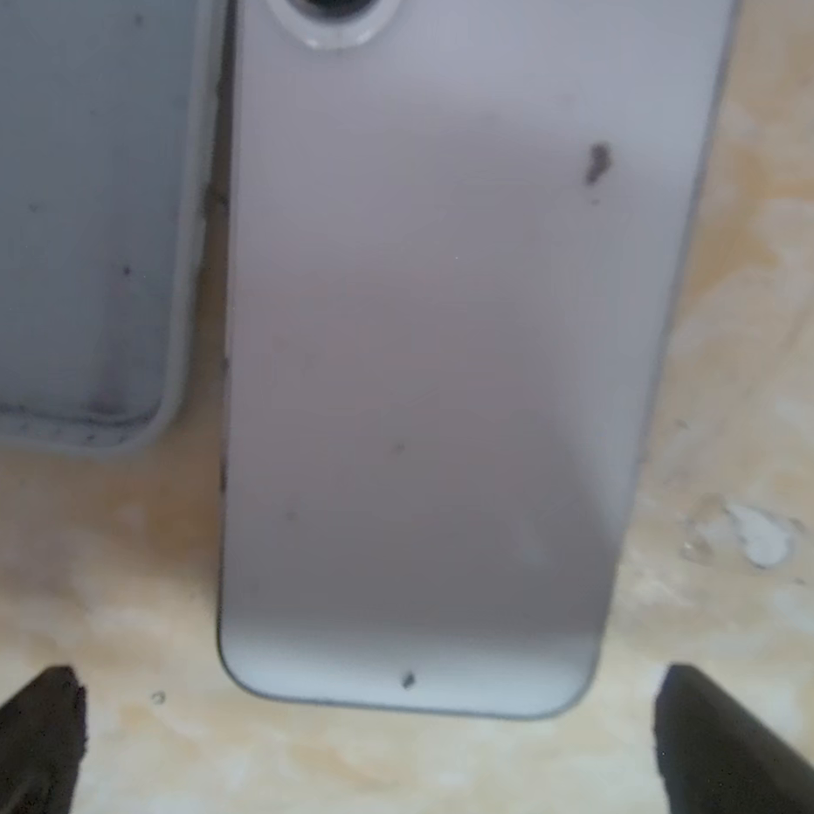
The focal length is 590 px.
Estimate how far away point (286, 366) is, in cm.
9.6
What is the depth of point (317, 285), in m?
0.092
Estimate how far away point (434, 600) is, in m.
0.107
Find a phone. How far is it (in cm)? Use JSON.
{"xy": [486, 22], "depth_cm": 8.4}
